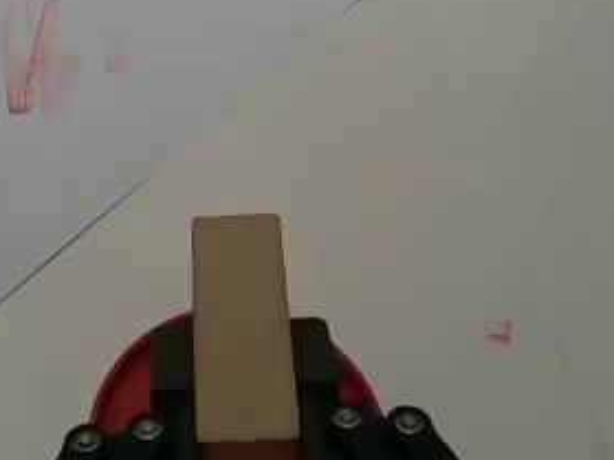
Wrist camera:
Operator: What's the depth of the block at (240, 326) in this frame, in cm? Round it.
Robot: 16 cm
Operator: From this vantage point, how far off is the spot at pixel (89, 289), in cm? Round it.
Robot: 21 cm
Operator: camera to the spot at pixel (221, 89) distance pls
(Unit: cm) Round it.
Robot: 26 cm
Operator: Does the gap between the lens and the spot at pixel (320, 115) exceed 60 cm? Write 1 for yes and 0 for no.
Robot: 0
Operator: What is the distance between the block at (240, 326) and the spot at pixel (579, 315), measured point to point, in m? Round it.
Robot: 0.12 m
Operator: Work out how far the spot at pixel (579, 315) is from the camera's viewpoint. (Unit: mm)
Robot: 243 mm
